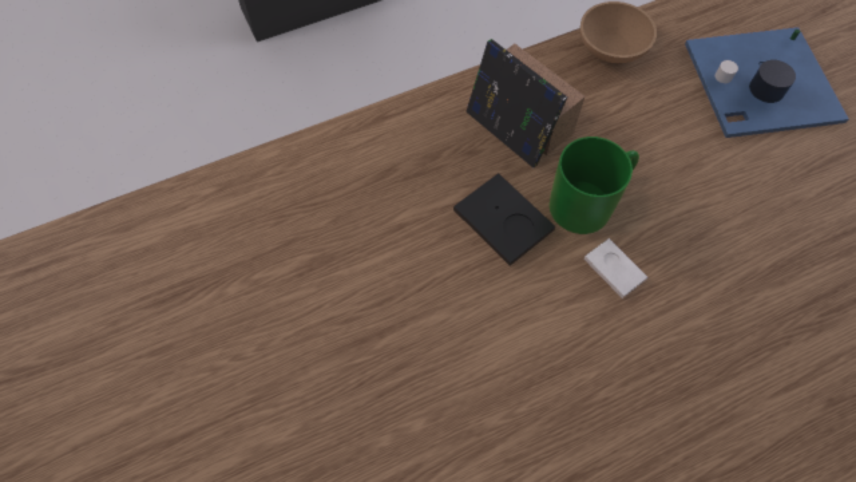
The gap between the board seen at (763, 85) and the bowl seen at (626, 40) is 6.1 cm.
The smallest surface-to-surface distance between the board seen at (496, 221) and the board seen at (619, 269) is 5.2 cm.
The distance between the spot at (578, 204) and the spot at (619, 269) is 10.1 cm.
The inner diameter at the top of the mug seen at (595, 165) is 8.1 cm.
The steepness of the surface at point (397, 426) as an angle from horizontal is 0°.
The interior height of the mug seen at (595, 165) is 9.1 cm.
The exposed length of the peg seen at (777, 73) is 3.3 cm.
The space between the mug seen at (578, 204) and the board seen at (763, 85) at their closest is 16.8 cm.
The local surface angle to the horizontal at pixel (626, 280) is 1°.
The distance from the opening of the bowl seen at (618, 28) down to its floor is 3.4 cm.
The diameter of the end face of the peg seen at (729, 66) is 2.4 cm.
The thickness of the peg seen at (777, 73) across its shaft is 4.9 cm.
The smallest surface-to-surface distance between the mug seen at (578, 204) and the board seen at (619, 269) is 1.8 cm.
